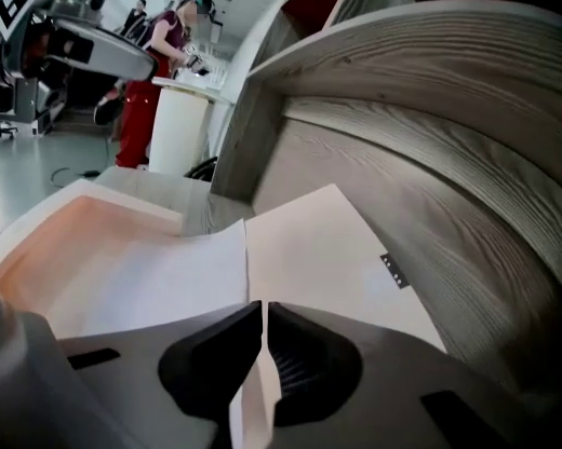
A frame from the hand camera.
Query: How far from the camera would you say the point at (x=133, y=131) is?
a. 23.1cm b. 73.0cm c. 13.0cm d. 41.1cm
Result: b
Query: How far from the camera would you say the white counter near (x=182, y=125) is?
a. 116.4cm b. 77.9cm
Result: b
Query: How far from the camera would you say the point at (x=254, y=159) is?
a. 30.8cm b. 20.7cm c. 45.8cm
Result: c
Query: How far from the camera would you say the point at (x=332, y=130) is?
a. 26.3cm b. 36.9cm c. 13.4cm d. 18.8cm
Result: a
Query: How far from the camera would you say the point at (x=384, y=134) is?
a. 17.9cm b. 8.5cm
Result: a
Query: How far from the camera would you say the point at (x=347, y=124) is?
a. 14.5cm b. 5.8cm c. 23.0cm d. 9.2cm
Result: c
